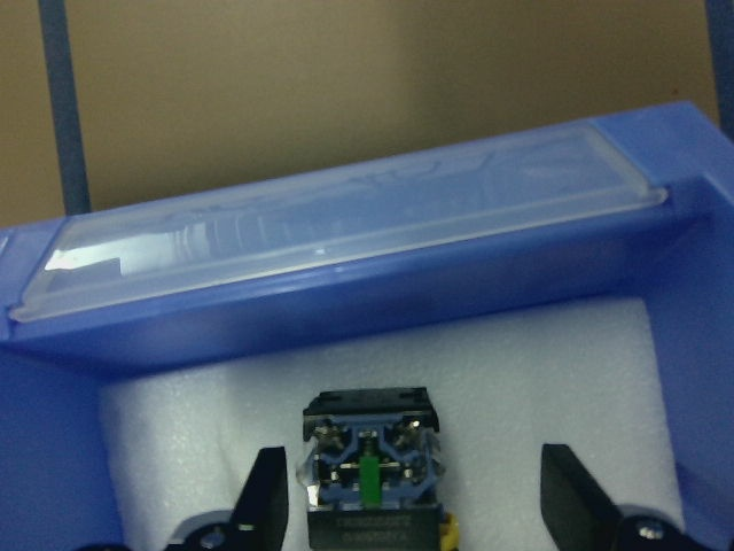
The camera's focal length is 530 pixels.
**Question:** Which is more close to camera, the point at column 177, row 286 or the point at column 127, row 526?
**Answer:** The point at column 177, row 286.

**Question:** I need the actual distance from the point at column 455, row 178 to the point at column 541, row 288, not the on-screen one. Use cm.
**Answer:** Roughly 4.2 centimeters.

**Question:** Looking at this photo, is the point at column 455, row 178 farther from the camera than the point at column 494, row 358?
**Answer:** No.

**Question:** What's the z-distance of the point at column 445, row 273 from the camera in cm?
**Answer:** Roughly 13.1 centimeters.

